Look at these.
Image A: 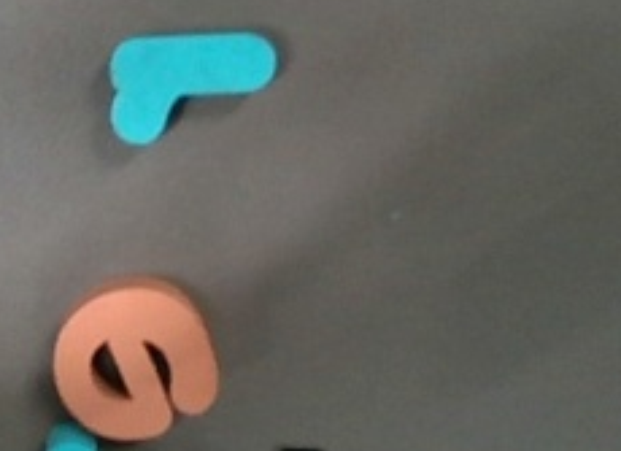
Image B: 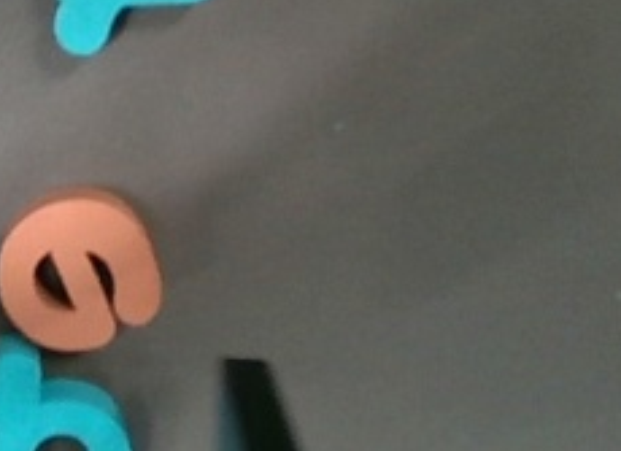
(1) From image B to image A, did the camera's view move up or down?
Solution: up
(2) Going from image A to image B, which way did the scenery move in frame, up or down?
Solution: up
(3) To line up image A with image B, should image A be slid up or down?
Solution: up
